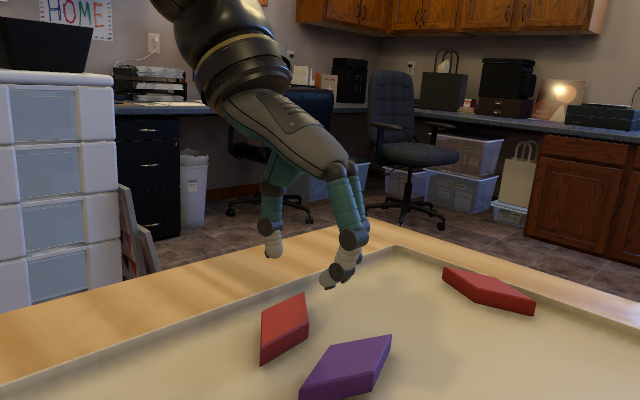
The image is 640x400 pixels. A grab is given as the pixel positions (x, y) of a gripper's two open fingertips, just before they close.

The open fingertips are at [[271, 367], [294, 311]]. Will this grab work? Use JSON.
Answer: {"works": false, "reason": "finger_hits_object"}

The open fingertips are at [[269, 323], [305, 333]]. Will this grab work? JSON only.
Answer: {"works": false, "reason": "too_narrow"}

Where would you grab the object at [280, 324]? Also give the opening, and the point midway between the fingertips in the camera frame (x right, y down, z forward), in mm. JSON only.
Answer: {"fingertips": [[258, 317], [313, 346]], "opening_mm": 58, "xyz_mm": [-27, 101, 351]}

